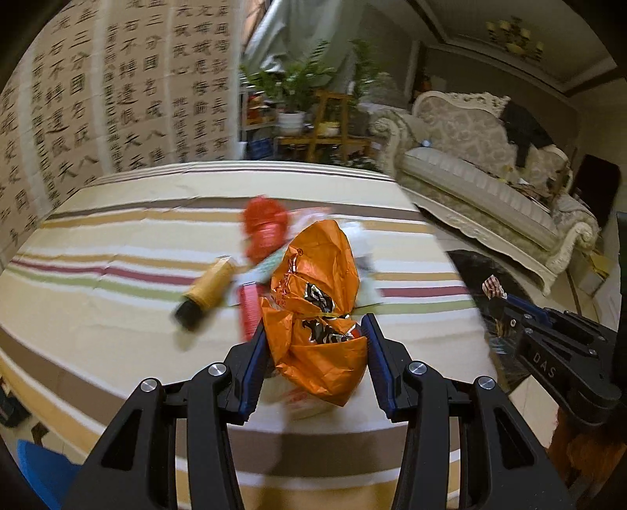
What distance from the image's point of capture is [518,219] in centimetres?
111.1

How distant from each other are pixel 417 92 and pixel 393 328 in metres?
5.269

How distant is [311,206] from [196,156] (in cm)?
89.4

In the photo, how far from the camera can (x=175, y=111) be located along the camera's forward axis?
708 mm

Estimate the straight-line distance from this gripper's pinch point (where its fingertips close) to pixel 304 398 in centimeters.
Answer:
5.5

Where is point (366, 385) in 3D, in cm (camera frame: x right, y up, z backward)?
(3.5, -8.5, -15.0)

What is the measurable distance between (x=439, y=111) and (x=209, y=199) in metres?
2.229

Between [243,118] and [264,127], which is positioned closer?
[243,118]

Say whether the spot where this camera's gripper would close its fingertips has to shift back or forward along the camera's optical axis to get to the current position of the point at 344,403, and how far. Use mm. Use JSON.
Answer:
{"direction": "back", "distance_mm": 28}

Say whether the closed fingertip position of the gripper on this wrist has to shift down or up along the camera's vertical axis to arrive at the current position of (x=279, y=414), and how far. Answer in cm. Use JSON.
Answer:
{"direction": "down", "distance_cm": 6.1}

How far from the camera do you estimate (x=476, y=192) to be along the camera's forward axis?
1.246 m

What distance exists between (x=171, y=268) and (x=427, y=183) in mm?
1657

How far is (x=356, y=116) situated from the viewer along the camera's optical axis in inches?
47.84

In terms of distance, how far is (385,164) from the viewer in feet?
5.238

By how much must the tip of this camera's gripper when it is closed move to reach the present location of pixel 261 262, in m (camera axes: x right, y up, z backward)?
(-0.048, 0.036, -0.078)

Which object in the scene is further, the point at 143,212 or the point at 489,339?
the point at 143,212

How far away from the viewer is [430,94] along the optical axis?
166.6cm

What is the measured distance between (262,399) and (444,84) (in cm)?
557.3

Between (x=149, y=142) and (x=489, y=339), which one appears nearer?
(x=489, y=339)

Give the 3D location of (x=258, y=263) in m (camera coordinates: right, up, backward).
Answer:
(-0.054, 0.000, -0.218)

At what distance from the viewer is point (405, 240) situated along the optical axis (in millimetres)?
289

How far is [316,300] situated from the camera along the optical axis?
117 millimetres

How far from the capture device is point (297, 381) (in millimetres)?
97

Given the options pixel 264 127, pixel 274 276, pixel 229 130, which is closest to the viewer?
pixel 274 276

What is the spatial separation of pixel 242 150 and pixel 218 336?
115.5 centimetres

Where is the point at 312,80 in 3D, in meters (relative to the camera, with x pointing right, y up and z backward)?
(-0.026, 1.163, -1.205)

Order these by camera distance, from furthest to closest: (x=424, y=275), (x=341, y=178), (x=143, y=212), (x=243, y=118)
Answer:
1. (x=243, y=118)
2. (x=341, y=178)
3. (x=143, y=212)
4. (x=424, y=275)
